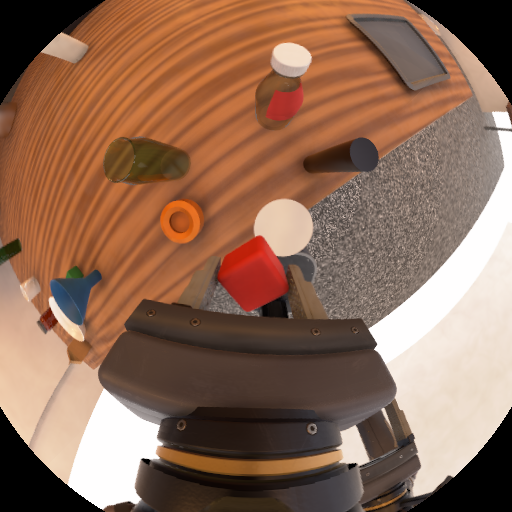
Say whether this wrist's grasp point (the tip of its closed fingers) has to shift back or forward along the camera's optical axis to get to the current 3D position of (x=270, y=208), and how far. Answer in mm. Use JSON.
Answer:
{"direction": "forward", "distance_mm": 115}

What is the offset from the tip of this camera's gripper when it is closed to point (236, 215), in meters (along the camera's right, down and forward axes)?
(-0.029, -0.078, 0.119)

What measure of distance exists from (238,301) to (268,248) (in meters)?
0.049

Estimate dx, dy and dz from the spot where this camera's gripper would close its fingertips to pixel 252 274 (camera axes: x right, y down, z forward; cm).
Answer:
(0.0, 0.0, -3.6)

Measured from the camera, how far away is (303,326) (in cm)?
7.2

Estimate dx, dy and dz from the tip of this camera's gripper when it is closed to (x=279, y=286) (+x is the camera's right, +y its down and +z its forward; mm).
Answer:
(20, 10, -31)

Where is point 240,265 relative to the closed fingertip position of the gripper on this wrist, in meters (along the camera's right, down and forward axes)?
(-0.009, -0.006, -0.037)

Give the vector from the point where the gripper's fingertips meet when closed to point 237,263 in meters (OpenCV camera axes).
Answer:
(-0.011, -0.008, -0.035)

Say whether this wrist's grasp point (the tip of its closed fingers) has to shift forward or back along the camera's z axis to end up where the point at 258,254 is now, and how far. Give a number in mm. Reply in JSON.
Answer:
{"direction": "back", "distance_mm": 40}

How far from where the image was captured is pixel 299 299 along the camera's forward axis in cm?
11.4

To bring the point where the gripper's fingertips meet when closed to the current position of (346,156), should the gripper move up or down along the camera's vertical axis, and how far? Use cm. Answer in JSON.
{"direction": "up", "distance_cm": 9.5}

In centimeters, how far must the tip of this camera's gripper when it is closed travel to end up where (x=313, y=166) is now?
15.9

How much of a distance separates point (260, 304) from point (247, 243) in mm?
52

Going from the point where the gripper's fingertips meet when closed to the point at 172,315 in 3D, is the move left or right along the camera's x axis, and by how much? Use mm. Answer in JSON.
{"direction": "left", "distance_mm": 33}

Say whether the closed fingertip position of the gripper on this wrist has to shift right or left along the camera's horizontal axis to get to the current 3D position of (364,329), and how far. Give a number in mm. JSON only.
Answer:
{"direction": "right", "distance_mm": 54}

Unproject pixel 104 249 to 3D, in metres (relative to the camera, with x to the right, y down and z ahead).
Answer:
(-0.344, -0.015, 0.304)

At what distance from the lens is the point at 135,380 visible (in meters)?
0.036

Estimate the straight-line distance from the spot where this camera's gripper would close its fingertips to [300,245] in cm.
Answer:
16.4

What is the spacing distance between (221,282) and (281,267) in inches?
2.16

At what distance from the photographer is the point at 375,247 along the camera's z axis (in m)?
1.270
